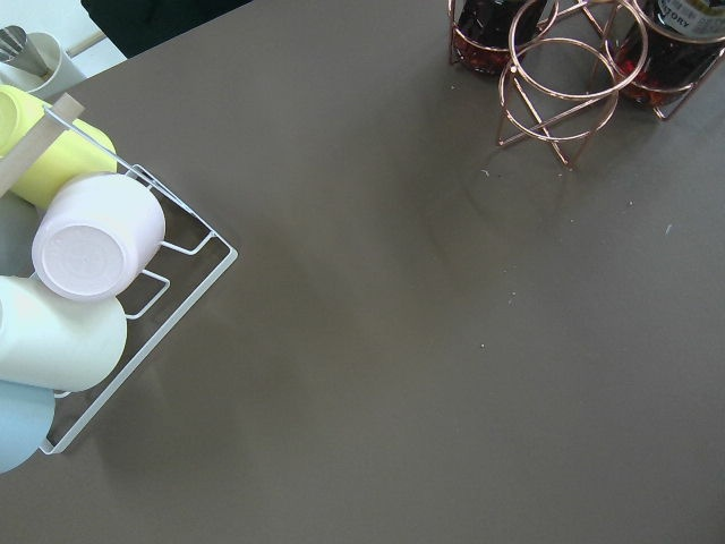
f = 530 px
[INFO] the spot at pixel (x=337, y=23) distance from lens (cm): 50
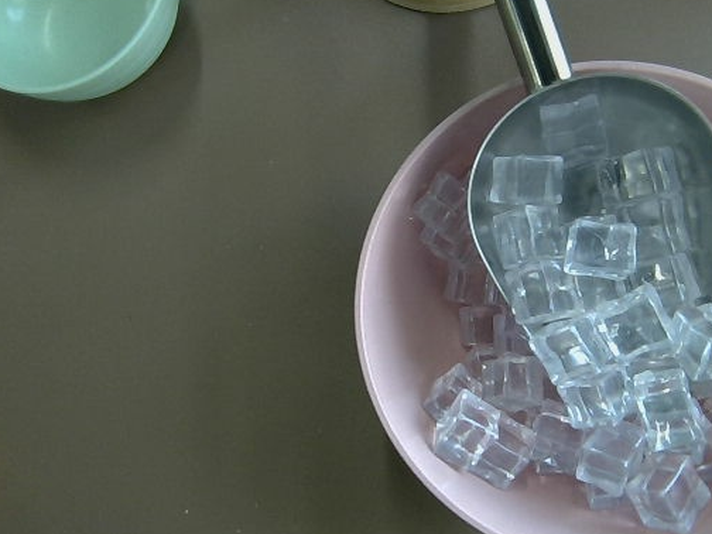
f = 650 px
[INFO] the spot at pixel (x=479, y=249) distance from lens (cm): 27
